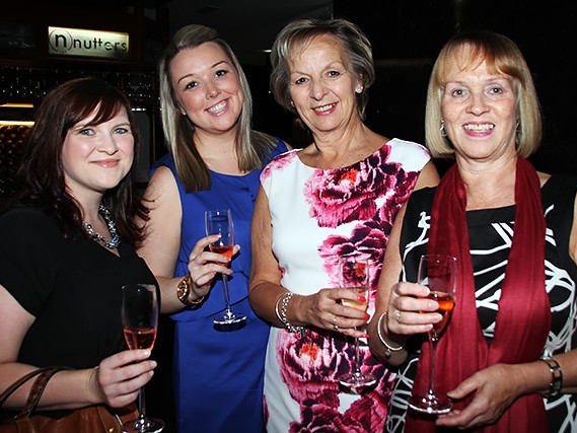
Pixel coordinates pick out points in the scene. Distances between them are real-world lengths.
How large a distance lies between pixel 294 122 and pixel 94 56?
7069mm

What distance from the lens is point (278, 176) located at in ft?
7.91

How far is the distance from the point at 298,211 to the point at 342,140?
36cm

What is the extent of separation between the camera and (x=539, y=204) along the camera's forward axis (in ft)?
5.72

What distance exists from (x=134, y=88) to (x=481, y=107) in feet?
20.1

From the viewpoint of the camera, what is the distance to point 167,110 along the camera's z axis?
2.78m

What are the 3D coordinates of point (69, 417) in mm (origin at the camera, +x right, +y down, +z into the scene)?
(-654, 599, 1686)

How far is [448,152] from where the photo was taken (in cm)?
209

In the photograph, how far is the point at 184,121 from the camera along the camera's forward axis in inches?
112

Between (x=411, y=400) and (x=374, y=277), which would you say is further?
(x=374, y=277)

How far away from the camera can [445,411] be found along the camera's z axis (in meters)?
1.60

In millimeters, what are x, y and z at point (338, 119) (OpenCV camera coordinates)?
(204, -398, 2289)

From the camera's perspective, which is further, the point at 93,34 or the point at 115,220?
the point at 93,34

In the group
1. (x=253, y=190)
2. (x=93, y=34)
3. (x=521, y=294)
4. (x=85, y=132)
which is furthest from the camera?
(x=93, y=34)

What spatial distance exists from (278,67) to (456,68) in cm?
86

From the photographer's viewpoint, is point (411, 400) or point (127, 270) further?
point (127, 270)

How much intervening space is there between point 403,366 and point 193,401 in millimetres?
1077

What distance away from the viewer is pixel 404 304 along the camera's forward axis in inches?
59.8

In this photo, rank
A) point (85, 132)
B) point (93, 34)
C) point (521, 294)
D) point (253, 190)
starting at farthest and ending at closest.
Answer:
point (93, 34)
point (253, 190)
point (85, 132)
point (521, 294)

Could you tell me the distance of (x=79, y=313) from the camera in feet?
5.97

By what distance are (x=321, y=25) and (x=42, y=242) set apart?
4.48 feet

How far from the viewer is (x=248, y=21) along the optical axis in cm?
937

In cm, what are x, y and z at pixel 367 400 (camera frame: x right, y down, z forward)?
(30, 70, 213)
